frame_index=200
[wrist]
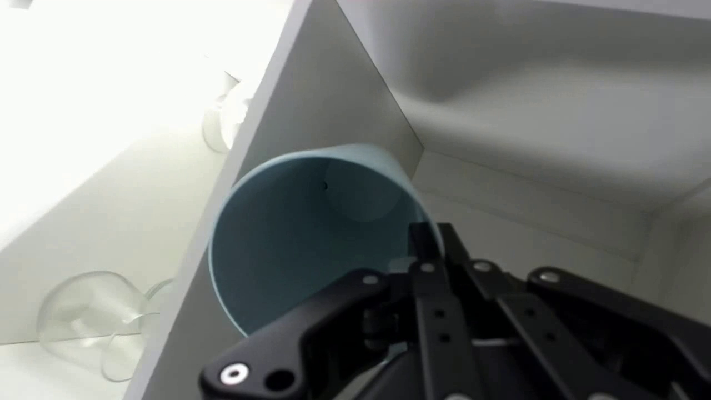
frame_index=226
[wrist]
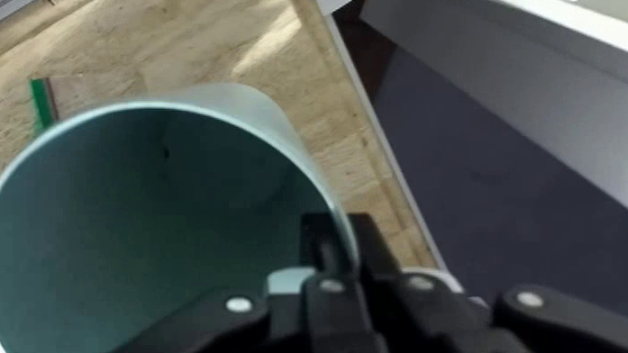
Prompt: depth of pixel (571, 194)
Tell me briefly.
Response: 2018 mm from the camera.

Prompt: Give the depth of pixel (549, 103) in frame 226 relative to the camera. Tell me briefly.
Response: 901 mm from the camera.

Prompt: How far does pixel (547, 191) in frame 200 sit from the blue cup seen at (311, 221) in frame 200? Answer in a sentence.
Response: I get 301 mm.

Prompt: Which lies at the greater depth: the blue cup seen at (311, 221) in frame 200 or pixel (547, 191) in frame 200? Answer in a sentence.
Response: Pixel (547, 191) in frame 200 is further away.

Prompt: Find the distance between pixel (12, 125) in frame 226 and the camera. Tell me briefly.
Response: Approximately 541 mm.

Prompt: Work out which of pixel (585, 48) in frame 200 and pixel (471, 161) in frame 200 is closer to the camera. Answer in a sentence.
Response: It looks like pixel (585, 48) in frame 200 is nearer.

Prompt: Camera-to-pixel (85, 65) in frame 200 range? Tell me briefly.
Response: Looks like 370 mm.

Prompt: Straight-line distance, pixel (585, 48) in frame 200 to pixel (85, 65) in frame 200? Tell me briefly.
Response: 400 mm or so.

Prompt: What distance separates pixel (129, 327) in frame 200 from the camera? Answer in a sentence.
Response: It's 436 mm away.

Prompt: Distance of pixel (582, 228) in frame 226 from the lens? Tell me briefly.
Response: About 2083 mm.

